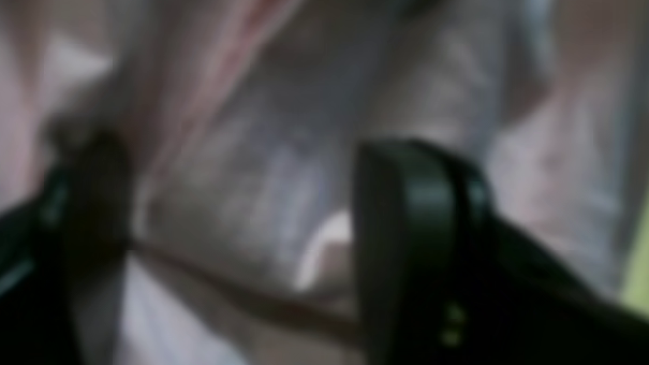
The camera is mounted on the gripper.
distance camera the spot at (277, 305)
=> Around 13 cm.
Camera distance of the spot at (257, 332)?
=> Depth: 13 cm.
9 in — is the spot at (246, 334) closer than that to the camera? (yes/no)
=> Yes.
